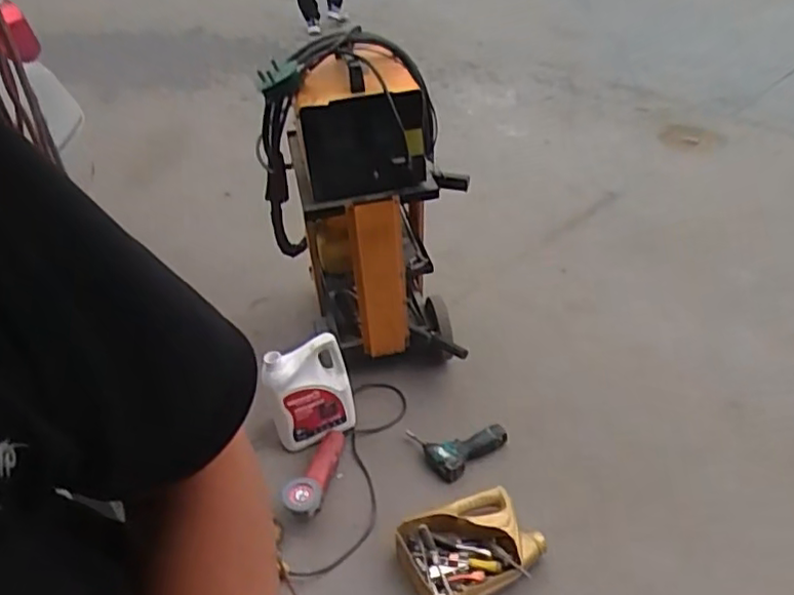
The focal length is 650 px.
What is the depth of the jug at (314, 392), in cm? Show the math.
Opposite edges: (269, 351), (300, 451)
True size: about 26.7 cm
Apparent size = sqrt((300 - 269)^2 + (451 - 351)^2) = 105 px
Depth = focal length * true size / apparent size = 650 * 26.7 / 105 = 165.3 cm
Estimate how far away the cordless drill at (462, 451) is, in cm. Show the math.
Opposite edges: (407, 436), (505, 428)
True size: about 24.9 cm
Apparent size = sqrt((505 - 407)^2 + (436 - 428)^2) = 98 px
Depth = focal length * true size / apparent size = 650 * 24.9 / 98 = 165.2 cm
